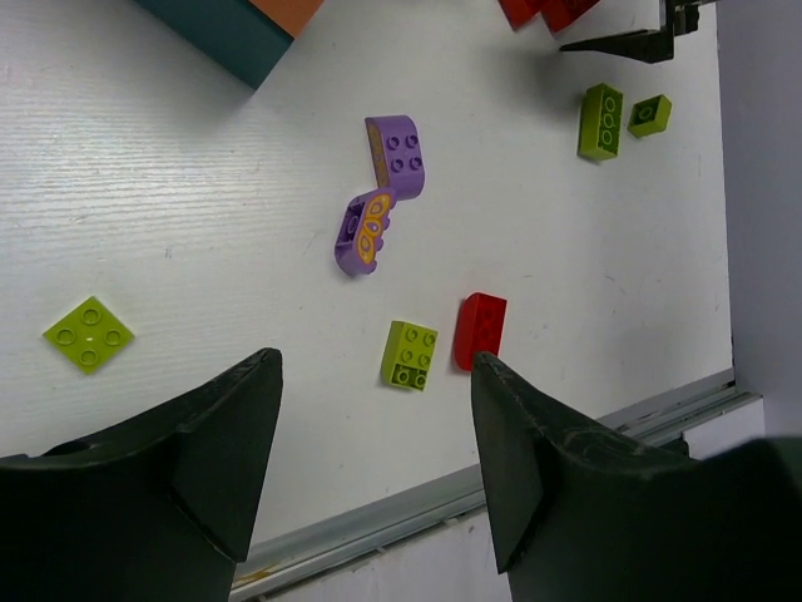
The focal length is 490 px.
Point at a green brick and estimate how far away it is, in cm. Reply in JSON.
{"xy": [603, 105], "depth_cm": 46.4}
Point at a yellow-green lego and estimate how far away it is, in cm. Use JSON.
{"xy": [88, 335], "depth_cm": 26.7}
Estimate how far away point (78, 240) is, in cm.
28.0
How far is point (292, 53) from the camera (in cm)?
33.7
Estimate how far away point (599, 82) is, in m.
0.491
